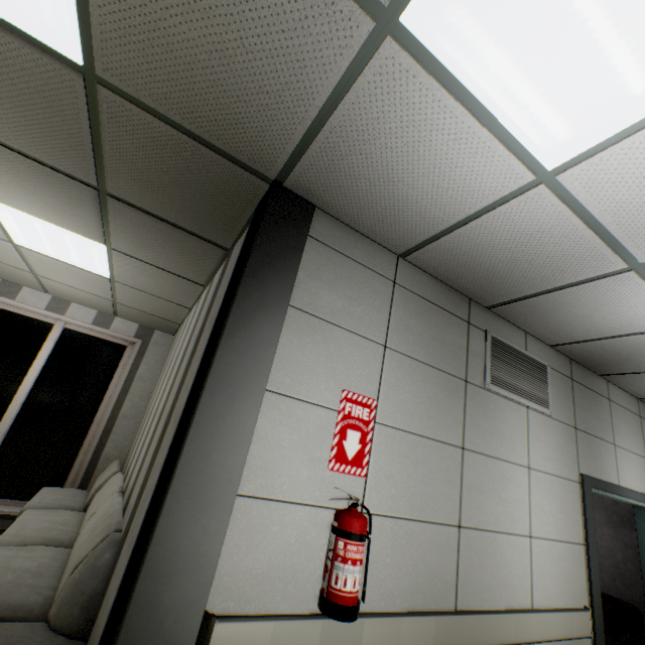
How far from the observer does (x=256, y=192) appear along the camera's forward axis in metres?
2.05

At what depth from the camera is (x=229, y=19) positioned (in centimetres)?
122

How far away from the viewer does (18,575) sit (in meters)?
2.27

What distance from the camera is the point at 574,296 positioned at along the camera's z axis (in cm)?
236

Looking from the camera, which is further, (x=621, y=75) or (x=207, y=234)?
(x=207, y=234)

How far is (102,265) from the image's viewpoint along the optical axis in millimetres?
3686

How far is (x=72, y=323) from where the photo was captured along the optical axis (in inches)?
211

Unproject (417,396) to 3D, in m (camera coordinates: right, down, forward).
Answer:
(0.64, 0.50, 2.17)

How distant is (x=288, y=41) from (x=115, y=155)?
1393 millimetres

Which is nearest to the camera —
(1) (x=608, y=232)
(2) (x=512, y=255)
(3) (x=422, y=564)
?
(1) (x=608, y=232)

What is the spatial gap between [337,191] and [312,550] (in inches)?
75.9

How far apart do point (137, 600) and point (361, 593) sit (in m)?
1.07

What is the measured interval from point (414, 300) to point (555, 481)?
2064mm

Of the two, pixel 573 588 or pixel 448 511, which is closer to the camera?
pixel 448 511

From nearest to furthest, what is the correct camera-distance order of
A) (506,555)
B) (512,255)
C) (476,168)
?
1. (476,168)
2. (512,255)
3. (506,555)

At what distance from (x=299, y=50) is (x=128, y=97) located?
3.17 ft

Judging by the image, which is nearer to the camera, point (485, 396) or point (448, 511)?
point (448, 511)

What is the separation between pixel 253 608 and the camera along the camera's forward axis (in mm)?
1406

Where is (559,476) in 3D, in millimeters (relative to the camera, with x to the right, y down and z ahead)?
(2076, 1344, 2820)

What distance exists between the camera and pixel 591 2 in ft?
3.22

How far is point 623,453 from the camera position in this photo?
354cm

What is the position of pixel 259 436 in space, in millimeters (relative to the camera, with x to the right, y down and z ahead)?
(-309, 561, 1581)

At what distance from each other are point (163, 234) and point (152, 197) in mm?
489
